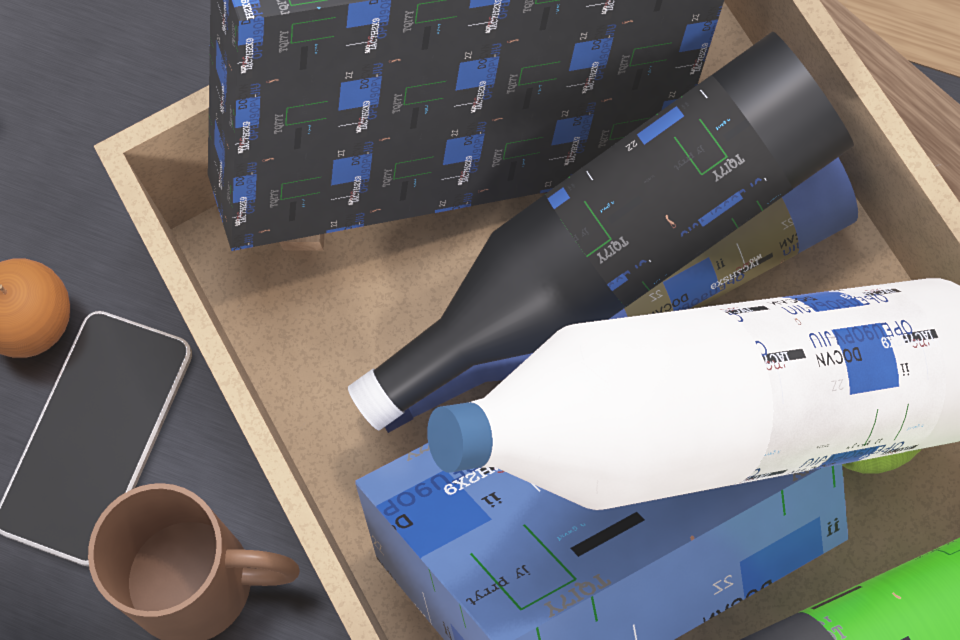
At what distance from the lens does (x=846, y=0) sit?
2.283 m

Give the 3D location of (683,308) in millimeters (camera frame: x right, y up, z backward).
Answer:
(118, 7, -1195)

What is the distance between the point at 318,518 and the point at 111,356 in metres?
0.204

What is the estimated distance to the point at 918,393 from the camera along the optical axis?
103.1 centimetres

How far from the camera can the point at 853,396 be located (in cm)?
100.7

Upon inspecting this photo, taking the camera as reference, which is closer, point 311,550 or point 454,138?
point 311,550

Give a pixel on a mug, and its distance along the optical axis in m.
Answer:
(174, 560), 1.221 m

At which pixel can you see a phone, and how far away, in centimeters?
(93, 433), 124.7 centimeters

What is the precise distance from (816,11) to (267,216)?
0.332 m

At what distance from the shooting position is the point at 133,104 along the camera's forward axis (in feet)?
4.357

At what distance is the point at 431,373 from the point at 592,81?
0.189 m

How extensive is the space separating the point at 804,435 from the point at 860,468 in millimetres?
178

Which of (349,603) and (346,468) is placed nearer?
(349,603)

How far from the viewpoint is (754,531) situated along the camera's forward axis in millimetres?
1067

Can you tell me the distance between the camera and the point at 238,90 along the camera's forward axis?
1.072 metres

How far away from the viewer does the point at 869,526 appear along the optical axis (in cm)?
118.8

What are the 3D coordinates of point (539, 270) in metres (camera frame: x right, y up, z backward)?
(0.032, 0.026, -1.097)

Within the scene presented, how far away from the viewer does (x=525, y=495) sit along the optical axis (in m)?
1.092
